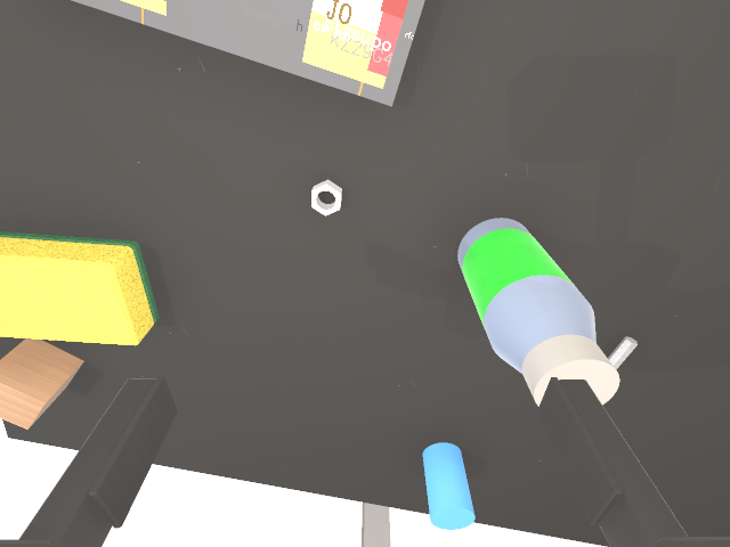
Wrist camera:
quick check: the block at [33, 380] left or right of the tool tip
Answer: For the block at [33, 380], it's left.
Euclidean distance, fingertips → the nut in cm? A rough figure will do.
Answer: Roughly 13 cm.
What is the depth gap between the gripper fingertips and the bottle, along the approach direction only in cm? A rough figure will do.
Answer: Looks like 5 cm.
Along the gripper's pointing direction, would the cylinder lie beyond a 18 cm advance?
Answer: No
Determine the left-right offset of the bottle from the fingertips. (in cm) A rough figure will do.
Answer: For the bottle: 7 cm right.
